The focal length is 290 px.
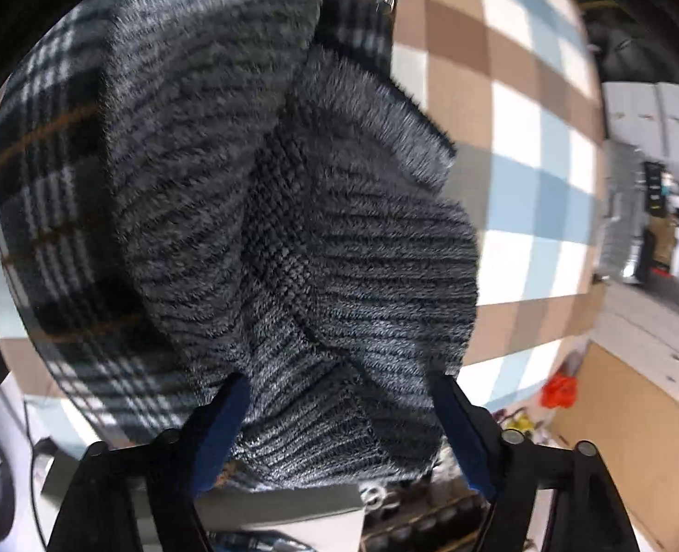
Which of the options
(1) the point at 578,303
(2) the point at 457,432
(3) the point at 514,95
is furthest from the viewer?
(1) the point at 578,303

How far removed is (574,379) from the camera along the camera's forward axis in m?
0.96

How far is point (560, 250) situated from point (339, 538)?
1.276 ft

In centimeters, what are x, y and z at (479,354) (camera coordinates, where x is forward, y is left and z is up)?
(21.1, -11.7, -6.3)

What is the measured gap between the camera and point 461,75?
0.13 m

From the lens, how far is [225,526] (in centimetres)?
17.4

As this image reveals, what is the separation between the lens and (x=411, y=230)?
10.8 centimetres

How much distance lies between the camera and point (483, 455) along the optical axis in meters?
0.06

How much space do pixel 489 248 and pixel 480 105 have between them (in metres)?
0.10

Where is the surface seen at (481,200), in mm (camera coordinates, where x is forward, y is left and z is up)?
(161, -90, 49)

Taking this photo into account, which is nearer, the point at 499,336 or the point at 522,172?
the point at 522,172

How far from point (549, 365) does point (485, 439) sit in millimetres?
310

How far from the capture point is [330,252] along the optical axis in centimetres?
10.7

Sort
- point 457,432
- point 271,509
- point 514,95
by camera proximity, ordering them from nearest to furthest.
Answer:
point 457,432 → point 514,95 → point 271,509

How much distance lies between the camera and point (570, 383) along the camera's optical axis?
942mm

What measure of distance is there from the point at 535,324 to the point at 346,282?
22.6 cm

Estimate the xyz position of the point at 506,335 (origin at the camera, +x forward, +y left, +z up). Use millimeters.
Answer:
(215, -147, -49)

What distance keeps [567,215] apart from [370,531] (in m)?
1.11

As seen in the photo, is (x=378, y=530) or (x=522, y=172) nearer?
(x=522, y=172)

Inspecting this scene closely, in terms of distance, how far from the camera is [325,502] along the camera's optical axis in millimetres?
190

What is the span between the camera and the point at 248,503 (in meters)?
0.18

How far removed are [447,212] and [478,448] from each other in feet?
0.29

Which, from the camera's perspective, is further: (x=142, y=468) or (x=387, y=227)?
(x=387, y=227)
